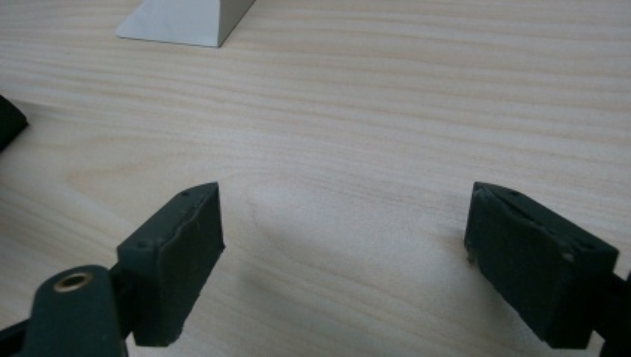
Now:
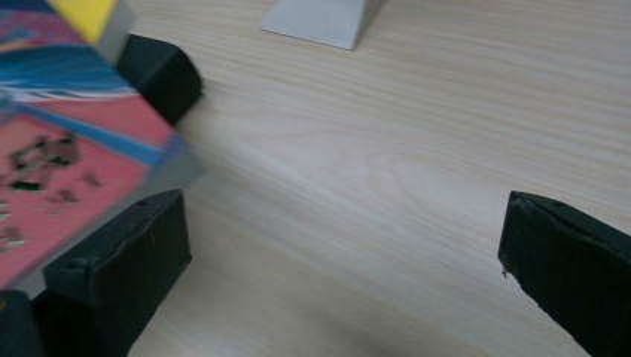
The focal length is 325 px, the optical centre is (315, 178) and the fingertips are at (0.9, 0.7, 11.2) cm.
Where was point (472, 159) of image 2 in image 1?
[356, 169]
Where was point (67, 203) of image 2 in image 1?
out of view
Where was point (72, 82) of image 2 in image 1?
out of view
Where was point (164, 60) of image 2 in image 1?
out of view
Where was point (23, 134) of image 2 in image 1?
out of view
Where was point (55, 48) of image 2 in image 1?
out of view
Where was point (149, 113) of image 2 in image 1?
out of view
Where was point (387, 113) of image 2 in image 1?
[252, 121]
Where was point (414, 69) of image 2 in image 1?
[291, 59]
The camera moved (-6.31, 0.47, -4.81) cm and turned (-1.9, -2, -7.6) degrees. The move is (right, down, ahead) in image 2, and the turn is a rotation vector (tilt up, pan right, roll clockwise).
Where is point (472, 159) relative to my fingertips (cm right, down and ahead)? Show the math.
Match in image 1: (356, 169)
Lens distortion: small
Without the rotation = (356, 169) rotated by (1.9, 2, 7.6) degrees = (369, 164)
Shift in x = 369 − 472 = -103 px
Pixels from centre = 369 − 315 = 54 px
Depth = (focal length × move right − pixels from centre × move ahead) ÷ shift = (325 × (-6.31) − 54 × (-4.81)) ÷ (-103) = (-2050.75 − (-259.74)) ÷ (-103) = -1791.01 ÷ (-103) = 17.4 cm
Right of the camera = (x − centre x) × depth ÷ focal length = (472 − 315) × 17.4 ÷ 325 = 8.4 cm
Down from the camera = (y − centre y) × depth ÷ focal length = (159 − 178) × 17.4 ÷ 325 = -1.0 cm
Offset = (right, down, depth) − fingertips = (8.4, -1.0, 17.4) − (0.9, 0.7, 11.2) = (7.5, -1.7, 6.2) cm
Would the fingertips close on that exact spot? no
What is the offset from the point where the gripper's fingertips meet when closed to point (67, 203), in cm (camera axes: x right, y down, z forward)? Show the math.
Match in image 1: out of view, so can't triangulate
Depth ≈ 10.3 cm
Right of the camera = (x − centre x) × depth ÷ focal length = (67 − 315) × 10.3 ÷ 325 = -7.9 cm
Down from the camera = (y − centre y) × depth ÷ focal length = (203 − 178) × 10.3 ÷ 325 = 0.8 cm
Offset = (right, down, depth) − fingertips = (-7.9, 0.8, 10.3) − (0.9, 0.7, 11.2) = (-8.8, 0.1, -0.9) cm
Would the fingertips close on that exact spot? no
